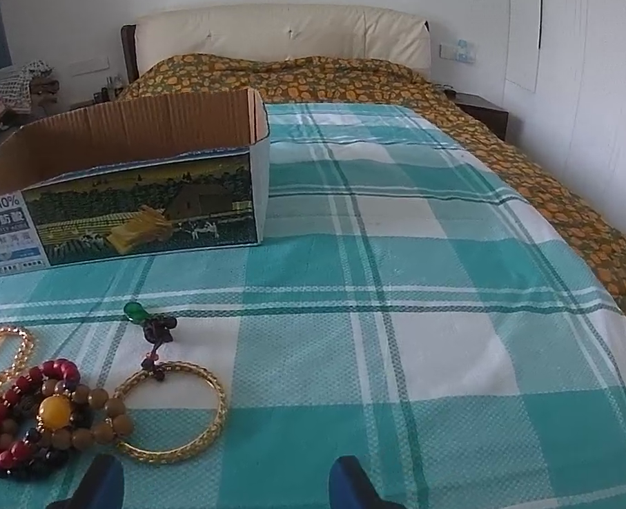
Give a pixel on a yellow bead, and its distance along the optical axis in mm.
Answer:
(54,413), 166 mm

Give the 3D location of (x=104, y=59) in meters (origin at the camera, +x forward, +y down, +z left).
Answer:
(2.182, -1.268, 1.164)

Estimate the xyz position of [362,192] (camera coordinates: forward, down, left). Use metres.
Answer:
(0.438, -0.065, -0.052)

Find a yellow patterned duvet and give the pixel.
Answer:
(504, 161)

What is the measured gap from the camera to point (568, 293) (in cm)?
31.8

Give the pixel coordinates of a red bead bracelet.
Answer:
[15, 417]

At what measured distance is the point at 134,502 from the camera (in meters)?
0.158

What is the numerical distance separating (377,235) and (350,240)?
0.086 feet

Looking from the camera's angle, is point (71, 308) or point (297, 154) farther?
point (297, 154)

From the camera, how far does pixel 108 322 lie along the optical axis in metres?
0.263

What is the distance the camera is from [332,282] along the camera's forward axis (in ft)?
1.009

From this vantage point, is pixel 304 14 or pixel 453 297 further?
pixel 304 14

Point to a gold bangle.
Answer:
(181, 417)

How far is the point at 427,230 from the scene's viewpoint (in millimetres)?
381

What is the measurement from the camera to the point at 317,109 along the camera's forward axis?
0.748 metres

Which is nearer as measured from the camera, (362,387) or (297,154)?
(362,387)

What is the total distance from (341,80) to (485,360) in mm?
2080

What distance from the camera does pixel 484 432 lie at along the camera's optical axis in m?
0.204

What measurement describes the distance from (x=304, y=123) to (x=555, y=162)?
2.135 m

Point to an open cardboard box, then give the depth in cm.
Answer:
[122, 196], 29.9 cm

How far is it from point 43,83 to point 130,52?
545mm

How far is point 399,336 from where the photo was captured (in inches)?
10.40
